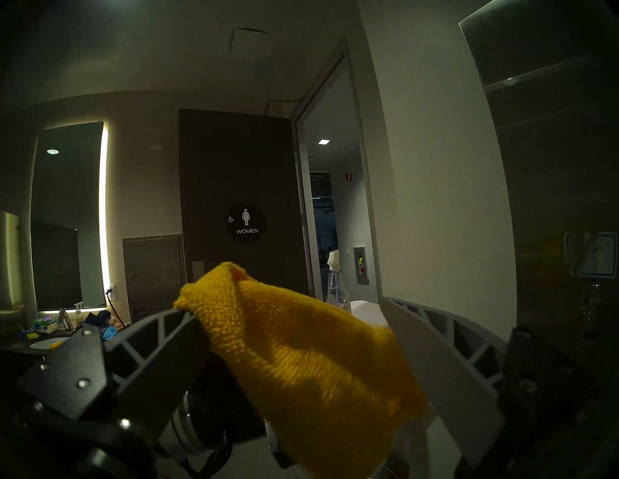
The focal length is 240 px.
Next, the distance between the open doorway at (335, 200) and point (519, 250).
4.28 m.
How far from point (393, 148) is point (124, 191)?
1.85 m.
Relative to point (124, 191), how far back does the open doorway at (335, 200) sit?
2.94 m.
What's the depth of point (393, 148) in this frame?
0.62 m.
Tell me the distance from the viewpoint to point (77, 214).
1.55 m.
